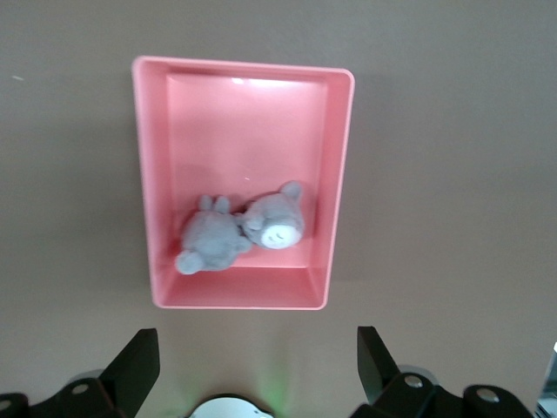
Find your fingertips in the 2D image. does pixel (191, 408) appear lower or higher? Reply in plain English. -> Pixel (191, 408) is lower in the 2D image.
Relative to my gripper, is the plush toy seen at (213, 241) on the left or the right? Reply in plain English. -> From the hand's current position, the plush toy seen at (213, 241) is to the left.
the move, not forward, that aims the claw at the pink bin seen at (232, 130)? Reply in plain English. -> Relative to where the gripper currently aims, the pink bin lies 0.054 m to the left and 0.136 m up.
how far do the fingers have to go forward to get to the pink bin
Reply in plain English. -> To be level with the pink bin, the gripper must still advance 0.335 m.
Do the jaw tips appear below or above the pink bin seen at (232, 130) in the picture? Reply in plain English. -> The jaw tips appear below the pink bin seen at (232, 130) in the picture.
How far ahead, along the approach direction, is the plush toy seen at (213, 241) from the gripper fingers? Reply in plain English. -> To be level with the plush toy seen at (213, 241), the gripper must still advance 0.310 m.
